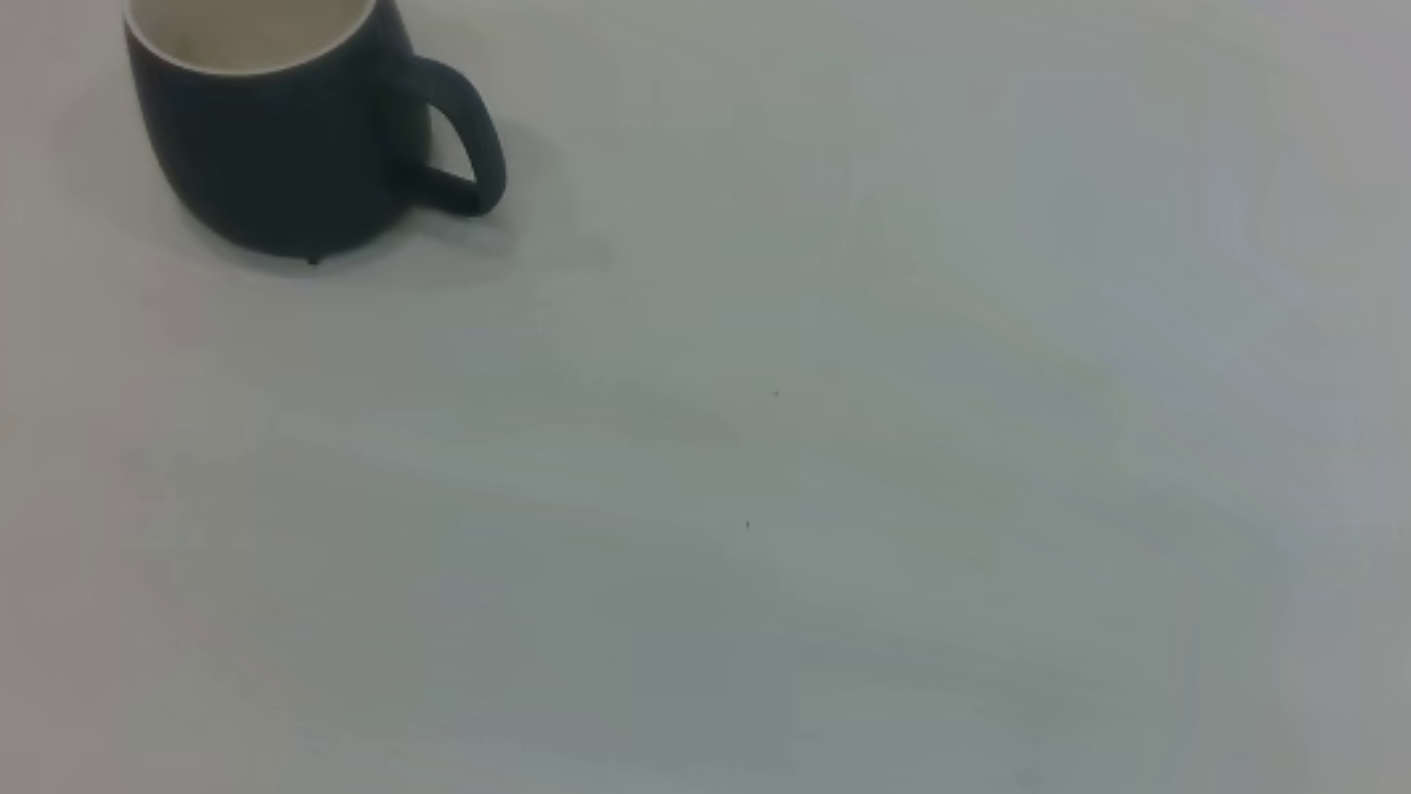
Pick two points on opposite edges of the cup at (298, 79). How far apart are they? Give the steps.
Actual size ≈ 9.0 cm
Edges: (146, 123), (411, 47)
Size in the image = sqrt((411 - 146)^2 + (123 - 47)^2) = 276 px
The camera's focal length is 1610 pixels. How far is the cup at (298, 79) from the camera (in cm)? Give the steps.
Distance = focal length * actual size / size in the image = 1610 * 9.0 / 276 = 52.5 cm
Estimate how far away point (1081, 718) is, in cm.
50.0
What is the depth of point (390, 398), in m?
0.553
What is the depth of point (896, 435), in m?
0.550
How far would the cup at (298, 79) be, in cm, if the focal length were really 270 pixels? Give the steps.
Distance = focal length * actual size / size in the image = 270 * 9.0 / 276 = 8.8 cm
